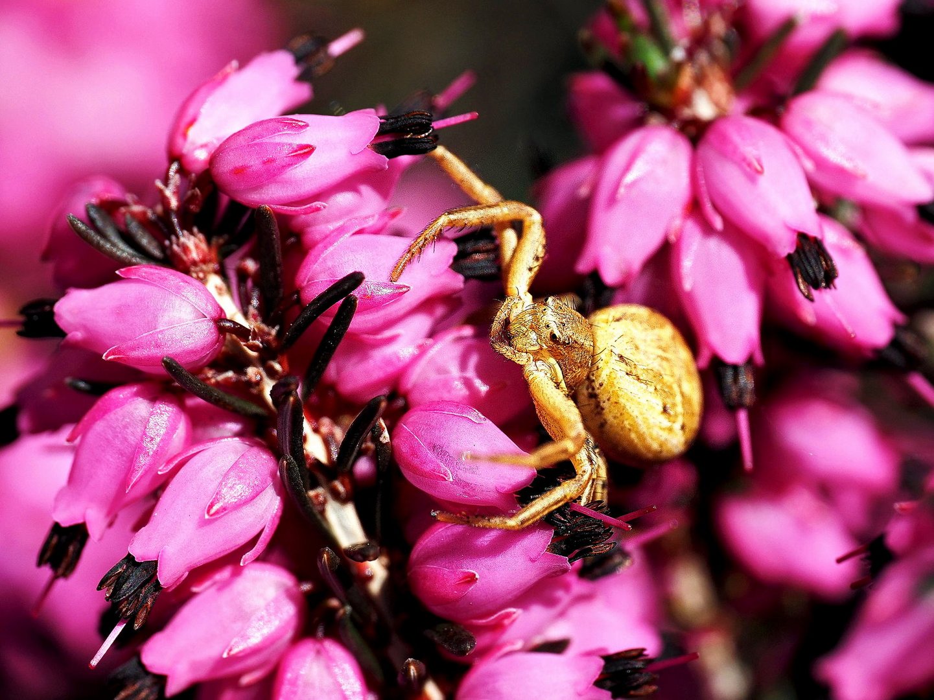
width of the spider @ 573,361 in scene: 11 mm
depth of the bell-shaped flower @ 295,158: 44 mm
